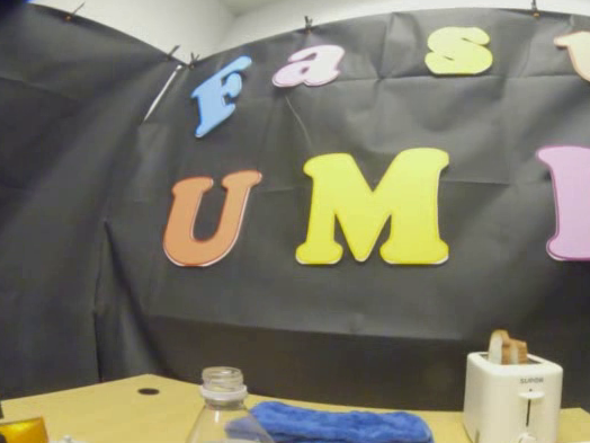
[request] From where this photo was taken, how far away is the bottle? Answer in a sentence.
[reply] It's roughly 184 millimeters from the lens.
[request] Is pixel <243, 435> at a shallower depth than pixel <294, 43>?
[reply] yes
[request] i need the depth for pixel <363, 312>
Answer in a sentence.
[reply] I'd say 734 millimeters.
